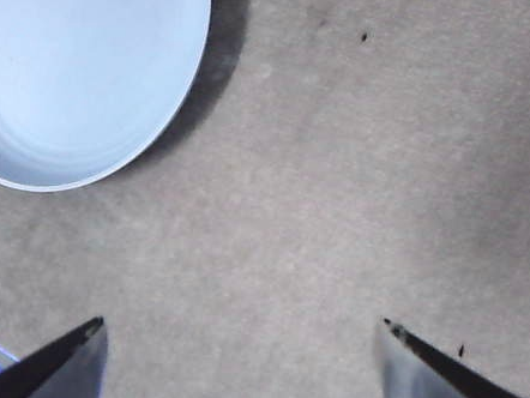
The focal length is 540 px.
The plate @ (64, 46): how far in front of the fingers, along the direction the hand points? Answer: about 0.253 meters
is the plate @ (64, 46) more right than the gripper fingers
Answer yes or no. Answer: no
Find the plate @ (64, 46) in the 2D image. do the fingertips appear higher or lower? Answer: lower
